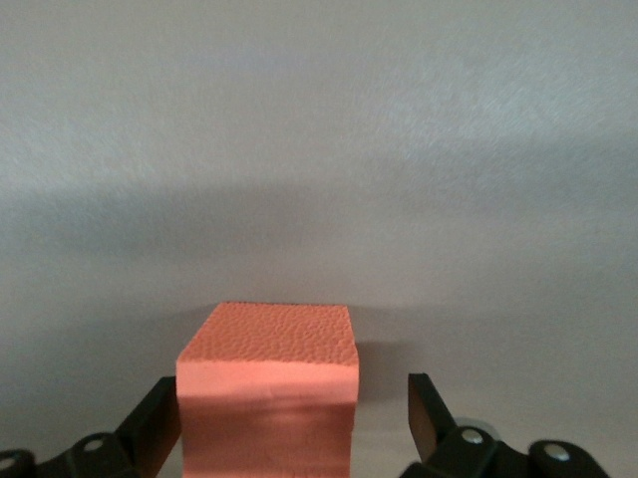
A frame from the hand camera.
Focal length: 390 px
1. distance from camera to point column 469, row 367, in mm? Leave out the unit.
185
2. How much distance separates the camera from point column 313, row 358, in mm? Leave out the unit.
129
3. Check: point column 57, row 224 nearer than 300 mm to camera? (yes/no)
Yes
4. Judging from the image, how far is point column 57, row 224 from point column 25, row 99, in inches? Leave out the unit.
2.1
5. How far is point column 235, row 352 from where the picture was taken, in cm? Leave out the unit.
13.2
